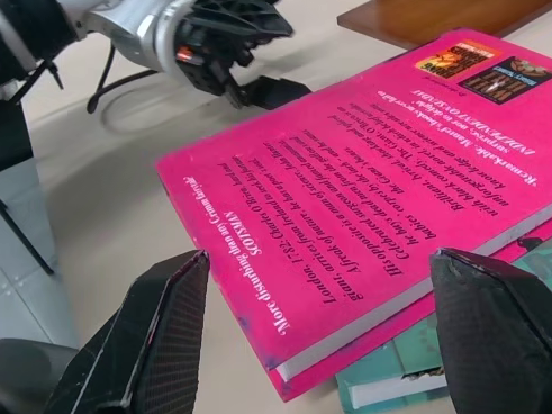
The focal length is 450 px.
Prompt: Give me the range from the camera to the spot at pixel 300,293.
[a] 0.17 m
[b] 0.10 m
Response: [a] 0.17 m

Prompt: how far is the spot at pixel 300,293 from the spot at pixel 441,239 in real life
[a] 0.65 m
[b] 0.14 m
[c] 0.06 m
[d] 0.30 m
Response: [c] 0.06 m

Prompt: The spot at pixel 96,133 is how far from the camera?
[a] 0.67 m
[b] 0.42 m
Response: [b] 0.42 m

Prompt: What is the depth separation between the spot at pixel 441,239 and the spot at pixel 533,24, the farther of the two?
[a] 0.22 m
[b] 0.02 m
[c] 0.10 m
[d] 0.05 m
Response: [a] 0.22 m

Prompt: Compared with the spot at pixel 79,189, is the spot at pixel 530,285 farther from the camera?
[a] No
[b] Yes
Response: [a] No

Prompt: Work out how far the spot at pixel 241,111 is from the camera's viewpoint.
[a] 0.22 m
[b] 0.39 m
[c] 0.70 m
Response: [b] 0.39 m

